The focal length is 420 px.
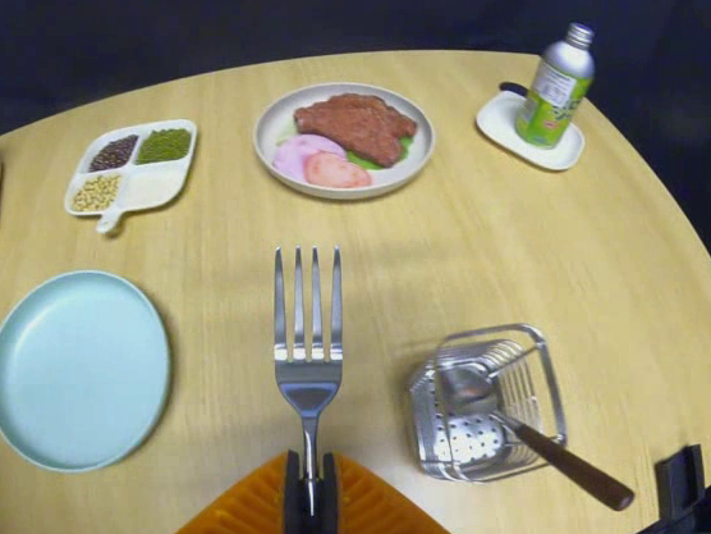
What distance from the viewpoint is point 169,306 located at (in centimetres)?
35.9

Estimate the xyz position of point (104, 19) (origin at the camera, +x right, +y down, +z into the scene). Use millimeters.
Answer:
(-403, -492, 491)

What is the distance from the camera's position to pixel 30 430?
26.5 cm

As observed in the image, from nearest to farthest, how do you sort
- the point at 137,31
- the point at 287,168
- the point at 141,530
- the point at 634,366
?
the point at 141,530 → the point at 634,366 → the point at 287,168 → the point at 137,31

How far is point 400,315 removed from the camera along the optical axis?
13.96 inches

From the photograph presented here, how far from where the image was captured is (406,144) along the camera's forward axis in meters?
0.464

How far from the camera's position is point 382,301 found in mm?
362

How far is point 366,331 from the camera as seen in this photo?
34.7 centimetres

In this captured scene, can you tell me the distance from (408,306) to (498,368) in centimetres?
9.8

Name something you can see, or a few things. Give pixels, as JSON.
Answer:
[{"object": "wire cutlery holder", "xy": [486, 404]}]

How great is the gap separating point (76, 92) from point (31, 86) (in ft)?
0.346

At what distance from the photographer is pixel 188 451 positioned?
0.289 meters

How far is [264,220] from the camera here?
1.350ft

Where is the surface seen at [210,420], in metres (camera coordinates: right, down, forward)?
(-0.116, 0.143, 0.304)

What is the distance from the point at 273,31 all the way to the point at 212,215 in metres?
0.446

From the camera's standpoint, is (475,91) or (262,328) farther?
(475,91)

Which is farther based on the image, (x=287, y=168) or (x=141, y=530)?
(x=287, y=168)

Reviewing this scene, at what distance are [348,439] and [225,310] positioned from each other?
0.166m
